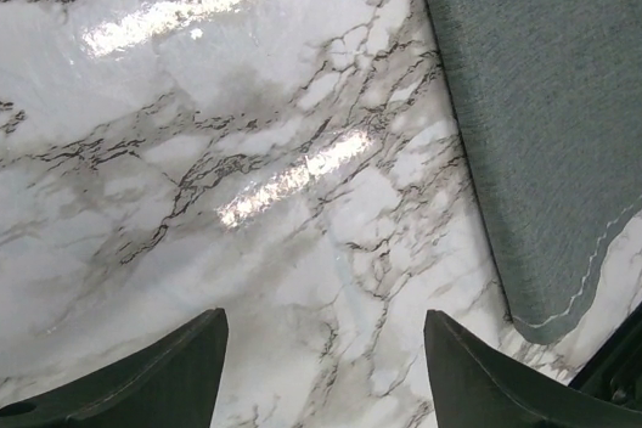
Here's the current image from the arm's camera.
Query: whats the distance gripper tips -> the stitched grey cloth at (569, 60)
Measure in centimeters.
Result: Around 24.1cm
